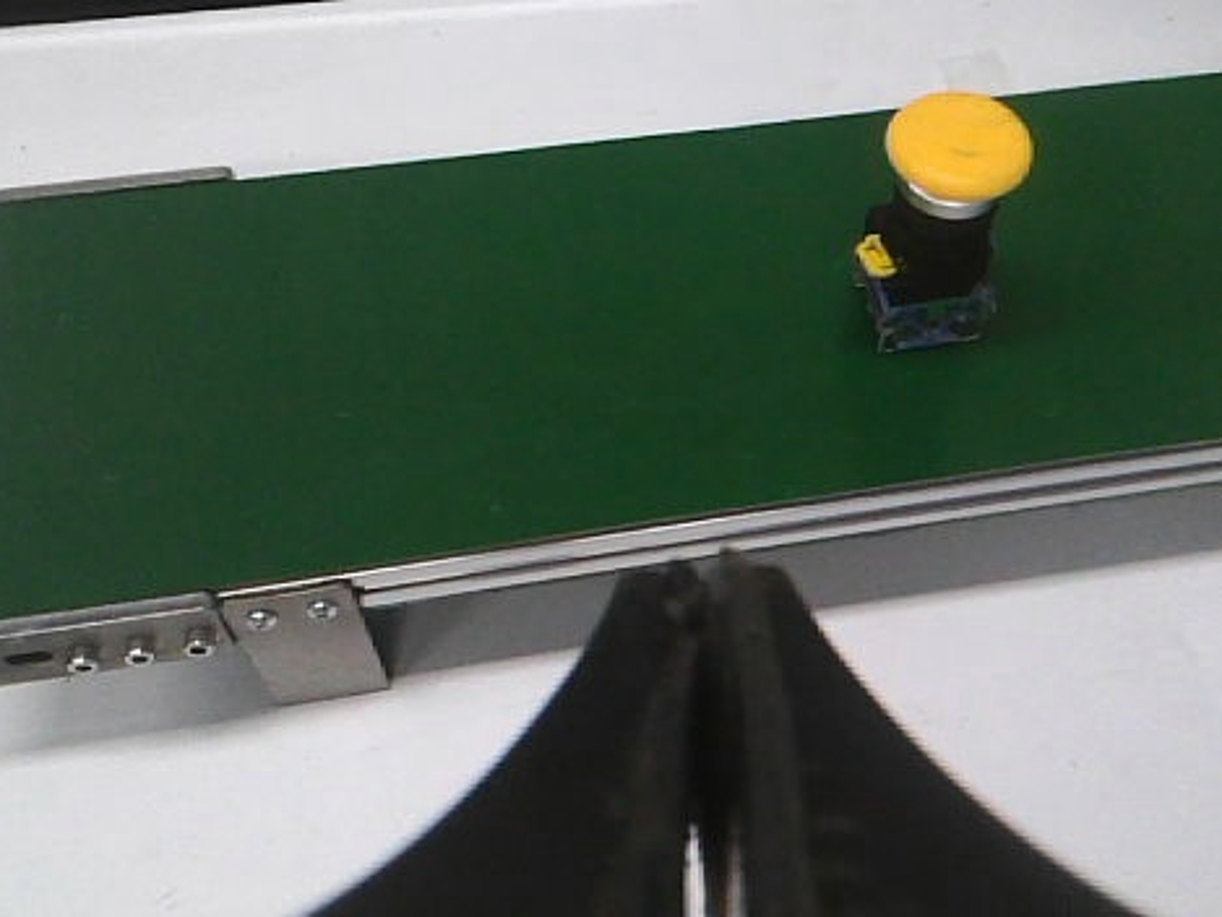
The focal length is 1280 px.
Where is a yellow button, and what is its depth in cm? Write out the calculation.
Pixel: (954, 144)
Edge pixels: (887, 147), (1033, 147)
Span in pixels = 1033 - 887 = 146 px
Physical span ≈ 3.9 cm
Distance from the camera = focal length · physical span / span in pixels = 1280 · 3.9 / 146 = 34.2 cm
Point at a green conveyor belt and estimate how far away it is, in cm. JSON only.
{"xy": [267, 379], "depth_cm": 37.4}
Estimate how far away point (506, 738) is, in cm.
38.8
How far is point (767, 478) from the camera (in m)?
0.359
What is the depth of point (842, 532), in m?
0.368
